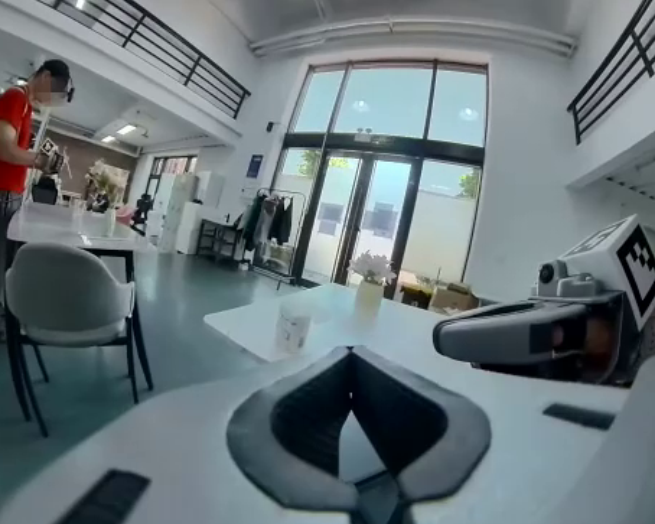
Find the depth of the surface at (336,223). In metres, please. 3.55 metres
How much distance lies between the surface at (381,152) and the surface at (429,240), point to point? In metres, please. 1.60 metres
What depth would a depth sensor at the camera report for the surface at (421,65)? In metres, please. 2.82 metres
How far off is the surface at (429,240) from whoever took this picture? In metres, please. 2.96 metres
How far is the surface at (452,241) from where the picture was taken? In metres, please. 2.82 metres
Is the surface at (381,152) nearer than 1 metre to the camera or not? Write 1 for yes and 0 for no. 0
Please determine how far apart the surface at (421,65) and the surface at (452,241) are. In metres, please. 3.27 metres
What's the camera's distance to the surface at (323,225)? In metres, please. 3.64 metres
